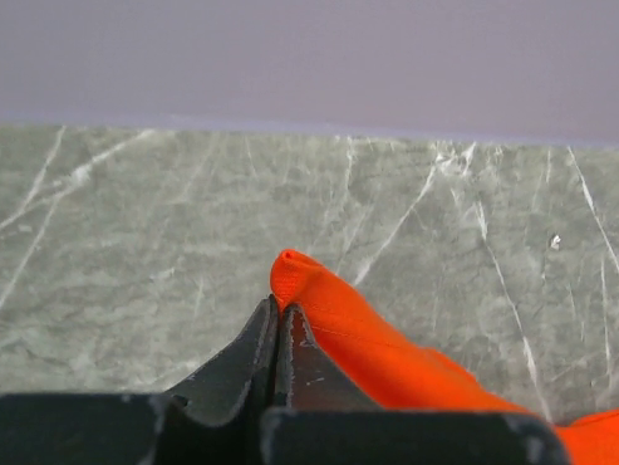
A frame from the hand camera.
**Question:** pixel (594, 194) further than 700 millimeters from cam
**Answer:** No

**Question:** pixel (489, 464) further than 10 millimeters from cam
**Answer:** Yes

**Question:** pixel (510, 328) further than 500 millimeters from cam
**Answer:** No

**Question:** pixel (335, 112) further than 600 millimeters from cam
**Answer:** No

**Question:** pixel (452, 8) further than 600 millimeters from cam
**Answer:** No

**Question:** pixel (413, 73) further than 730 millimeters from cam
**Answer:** No

